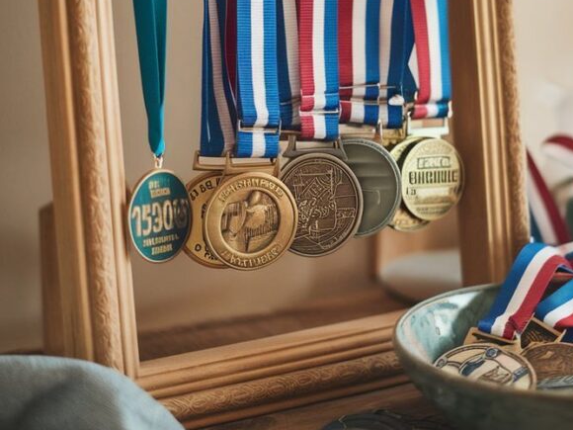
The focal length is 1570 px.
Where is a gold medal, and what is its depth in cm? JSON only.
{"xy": [323, 201], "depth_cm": 105.4}
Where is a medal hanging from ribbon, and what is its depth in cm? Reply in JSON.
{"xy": [240, 70], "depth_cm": 103.3}
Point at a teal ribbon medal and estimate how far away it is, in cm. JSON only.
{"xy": [150, 20], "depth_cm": 101.9}
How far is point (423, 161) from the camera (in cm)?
109.0
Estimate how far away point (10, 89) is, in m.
1.118
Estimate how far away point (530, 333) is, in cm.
104.1
